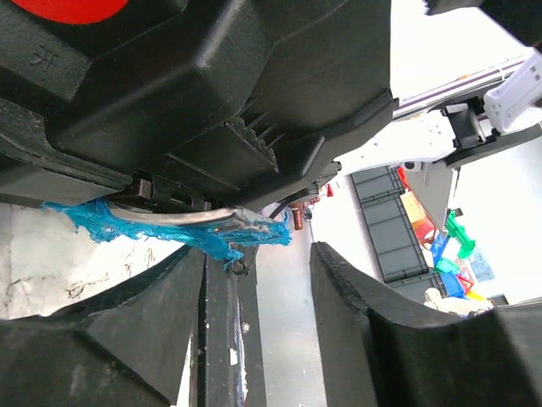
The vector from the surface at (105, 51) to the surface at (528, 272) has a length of 3.024m.
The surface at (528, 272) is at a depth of 2.377m.
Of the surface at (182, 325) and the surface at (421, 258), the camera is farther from the surface at (421, 258).
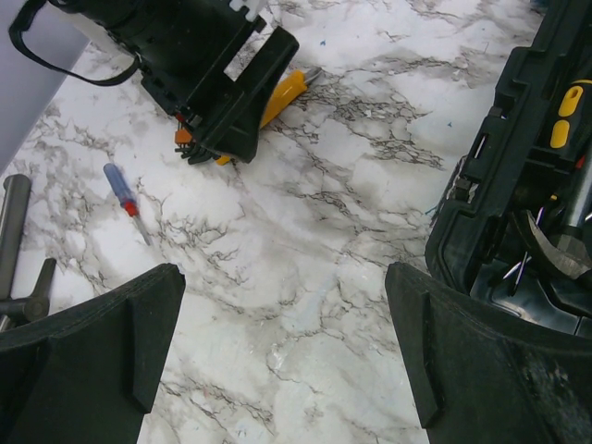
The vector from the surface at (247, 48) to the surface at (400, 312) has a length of 0.394m.
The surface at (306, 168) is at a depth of 0.360m.
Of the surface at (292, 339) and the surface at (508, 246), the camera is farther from the surface at (292, 339).
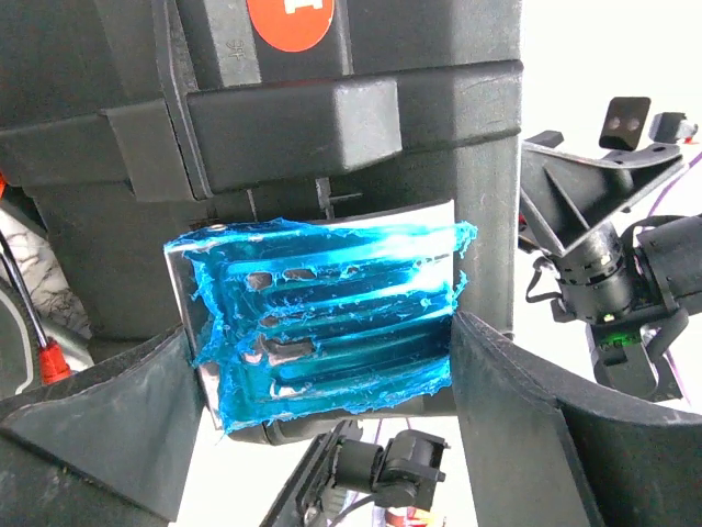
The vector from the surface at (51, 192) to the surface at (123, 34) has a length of 0.097m.
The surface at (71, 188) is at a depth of 0.198m.
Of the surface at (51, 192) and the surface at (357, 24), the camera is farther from the surface at (51, 192).
